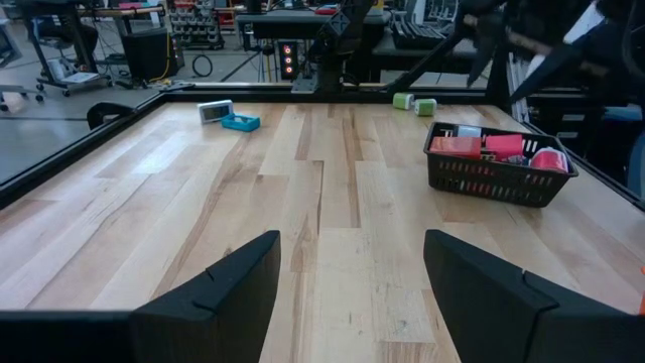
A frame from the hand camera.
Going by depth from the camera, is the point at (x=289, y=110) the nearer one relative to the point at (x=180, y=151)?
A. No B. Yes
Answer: A
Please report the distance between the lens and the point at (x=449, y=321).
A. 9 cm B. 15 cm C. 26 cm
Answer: A
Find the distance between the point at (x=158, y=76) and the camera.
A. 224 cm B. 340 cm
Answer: B
